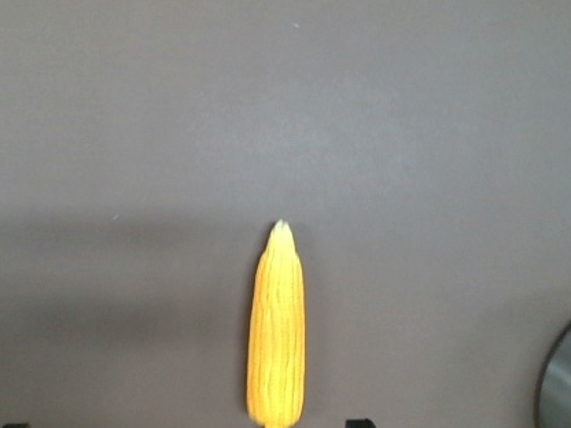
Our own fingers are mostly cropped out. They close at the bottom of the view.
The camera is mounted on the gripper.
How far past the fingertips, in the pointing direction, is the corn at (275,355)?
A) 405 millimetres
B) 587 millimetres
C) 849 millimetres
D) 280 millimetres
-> D
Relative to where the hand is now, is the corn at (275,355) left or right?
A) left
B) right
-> B
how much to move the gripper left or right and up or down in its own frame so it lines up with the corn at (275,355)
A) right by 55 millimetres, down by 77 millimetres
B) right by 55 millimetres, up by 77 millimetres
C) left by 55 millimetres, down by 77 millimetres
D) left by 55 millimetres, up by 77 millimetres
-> A
